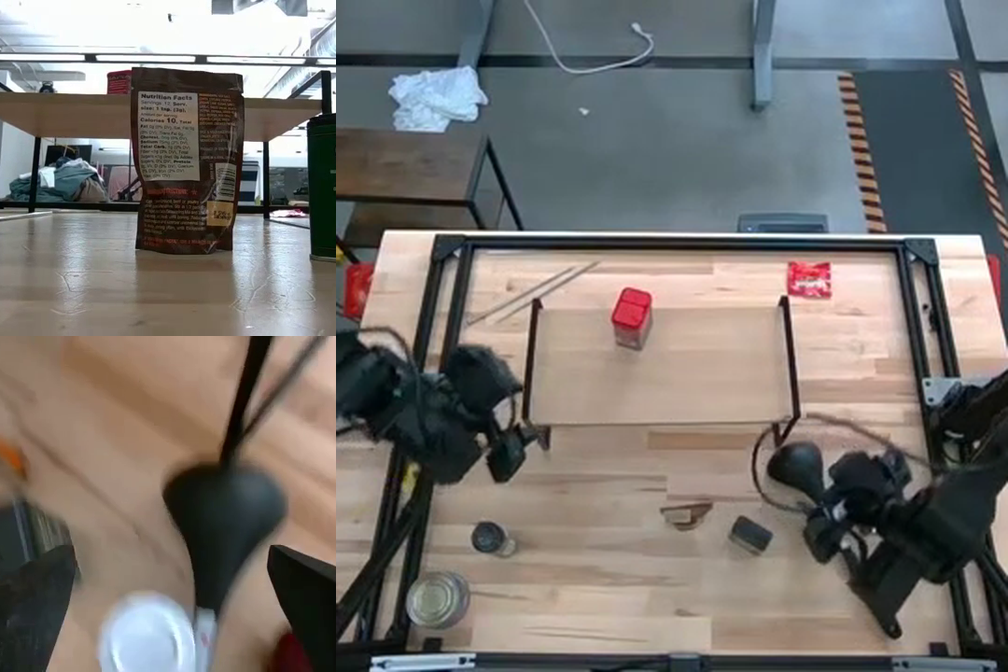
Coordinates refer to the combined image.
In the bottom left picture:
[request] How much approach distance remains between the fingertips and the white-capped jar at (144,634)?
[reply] 0.4 inches.
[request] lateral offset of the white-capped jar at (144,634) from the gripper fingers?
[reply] Left by 0.4 inches.
